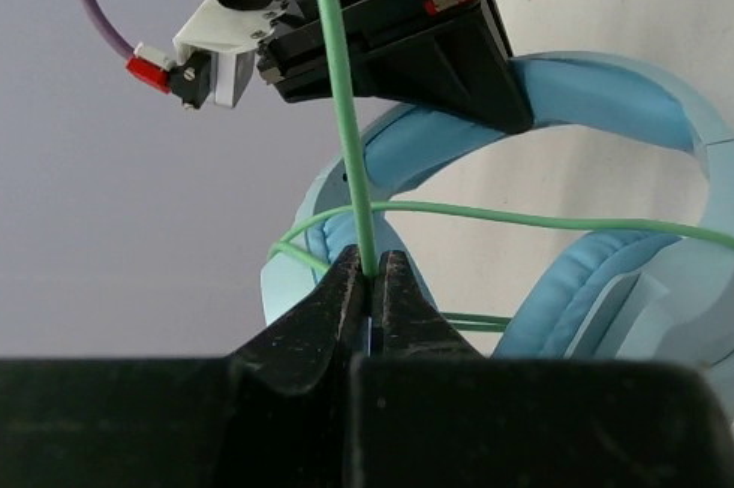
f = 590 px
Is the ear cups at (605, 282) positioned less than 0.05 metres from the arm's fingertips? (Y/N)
N
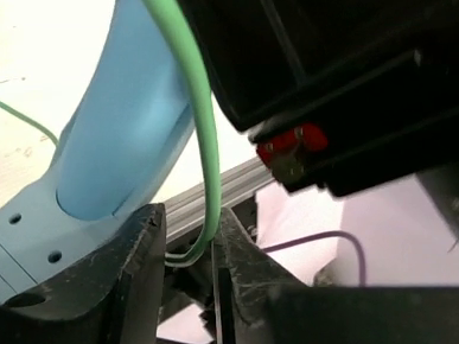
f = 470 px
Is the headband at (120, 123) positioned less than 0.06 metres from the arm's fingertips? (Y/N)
Y
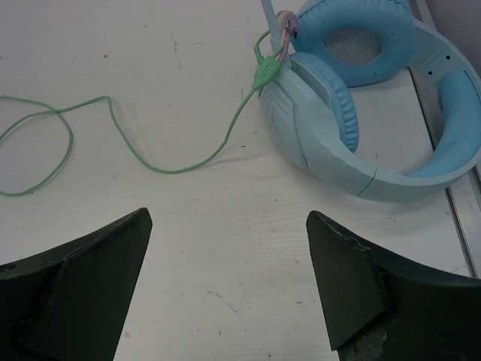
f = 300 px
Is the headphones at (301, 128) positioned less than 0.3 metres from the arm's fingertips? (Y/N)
Y
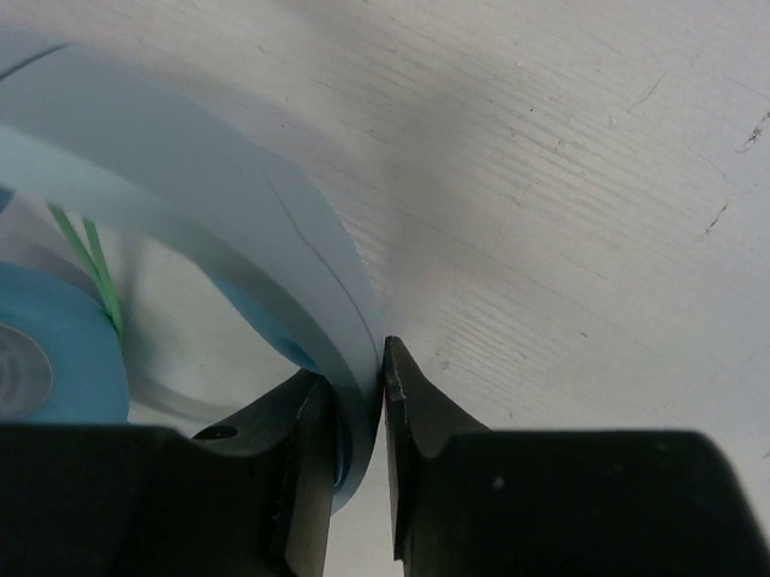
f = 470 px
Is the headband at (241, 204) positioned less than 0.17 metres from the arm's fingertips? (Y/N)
Y
